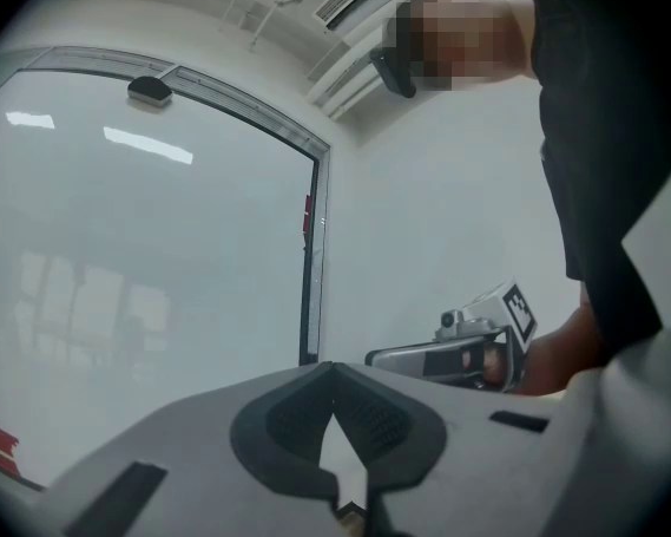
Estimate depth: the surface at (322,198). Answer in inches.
37.6
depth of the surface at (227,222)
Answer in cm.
31.7
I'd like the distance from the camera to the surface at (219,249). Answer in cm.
29.9
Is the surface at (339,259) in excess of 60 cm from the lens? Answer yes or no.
yes
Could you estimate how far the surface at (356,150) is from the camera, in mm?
1361
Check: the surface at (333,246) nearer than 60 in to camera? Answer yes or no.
yes
